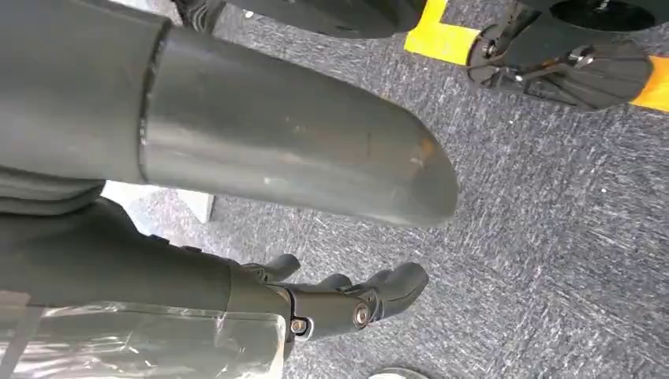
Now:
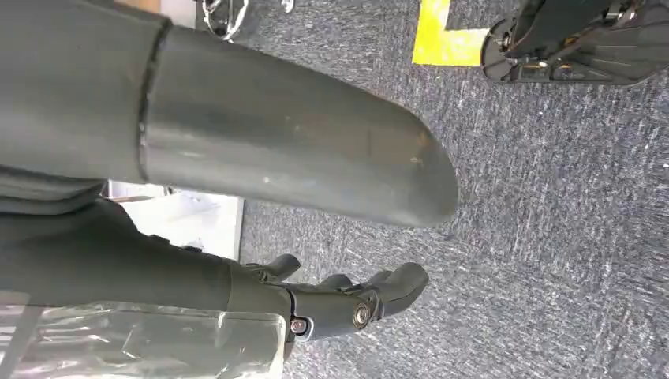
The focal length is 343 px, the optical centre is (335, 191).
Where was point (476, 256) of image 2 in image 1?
[431, 243]
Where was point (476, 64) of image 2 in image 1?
[463, 63]
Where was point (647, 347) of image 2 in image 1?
[555, 340]
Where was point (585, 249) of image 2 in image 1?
[524, 252]
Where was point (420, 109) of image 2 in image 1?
[404, 97]
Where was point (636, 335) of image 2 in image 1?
[548, 329]
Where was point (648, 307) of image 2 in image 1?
[563, 308]
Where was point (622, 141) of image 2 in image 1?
[574, 162]
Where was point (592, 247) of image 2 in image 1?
[529, 251]
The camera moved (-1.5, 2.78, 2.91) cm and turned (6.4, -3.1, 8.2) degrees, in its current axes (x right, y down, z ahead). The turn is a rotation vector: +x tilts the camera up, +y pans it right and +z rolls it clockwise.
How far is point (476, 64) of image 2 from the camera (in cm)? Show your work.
Match in image 1: (463, 63)
Lens distortion: small
Without the rotation = (463, 63) rotated by (-6.4, 3.1, -8.2) degrees = (463, 85)
Parallax in y = 85 - 64 = 21 px
Pixels from centre = 85 - 191 = -106 px
Depth = (focal length · move down - pixels from centre · move ahead) / parallax = (343 · 2.78 - (-106) · 2.91) / 21 = (953.54 - (-308.46)) / 21 = 1262 / 21 = 60.1 cm
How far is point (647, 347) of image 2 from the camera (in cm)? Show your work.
Match in image 1: (555, 340)
Lens distortion: small
Without the rotation = (555, 340) rotated by (-6.4, 3.1, -8.2) degrees = (619, 357)
Parallax in x = 619 - 647 = -28 px
Pixels from centre = 619 - 335 = 284 px
Depth = (focal length · move right - pixels from centre · move ahead) / parallax = (343 · (-1.5) - 284 · 2.91) / (-28) = (-514.5 - 826.44) / (-28) = -1340.94 / (-28) = 47.9 cm
